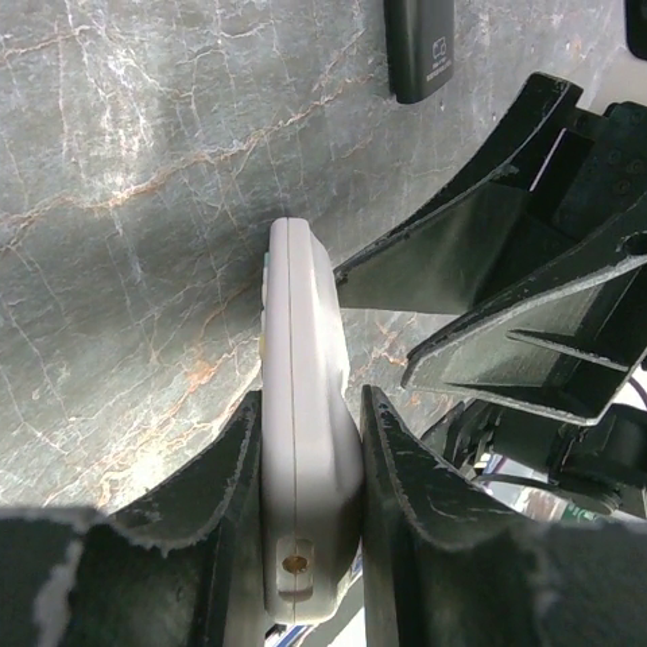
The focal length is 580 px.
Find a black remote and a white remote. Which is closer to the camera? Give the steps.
Black remote: at (422, 80), depth ≈ 23.8 cm
White remote: at (312, 441), depth ≈ 10.7 cm
Compare the depths: 10.7 < 23.8
Closer: white remote
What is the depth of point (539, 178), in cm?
23.1
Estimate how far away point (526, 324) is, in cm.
18.3
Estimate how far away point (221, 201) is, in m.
0.188
